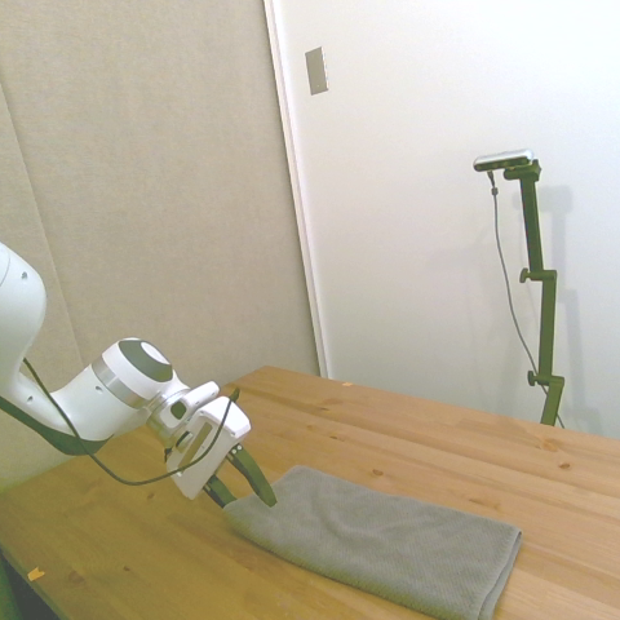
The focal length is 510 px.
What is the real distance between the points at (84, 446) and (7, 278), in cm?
28.4
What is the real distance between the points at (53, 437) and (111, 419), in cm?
7.2
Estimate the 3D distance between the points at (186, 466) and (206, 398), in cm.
13.3
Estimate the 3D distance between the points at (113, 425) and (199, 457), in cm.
13.9
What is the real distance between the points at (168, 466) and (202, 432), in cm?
12.3
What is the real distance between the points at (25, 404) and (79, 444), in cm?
10.2
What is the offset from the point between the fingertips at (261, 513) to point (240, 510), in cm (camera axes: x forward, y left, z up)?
2.8, 3.7, -0.7
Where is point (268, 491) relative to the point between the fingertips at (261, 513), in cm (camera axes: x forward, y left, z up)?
-2.4, -1.3, 4.2
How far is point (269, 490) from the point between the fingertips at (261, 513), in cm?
5.0
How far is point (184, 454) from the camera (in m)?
0.806
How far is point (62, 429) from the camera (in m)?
0.678
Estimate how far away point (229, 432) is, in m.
0.728
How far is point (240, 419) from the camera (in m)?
0.745
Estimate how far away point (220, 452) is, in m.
0.754
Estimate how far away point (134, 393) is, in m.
0.708
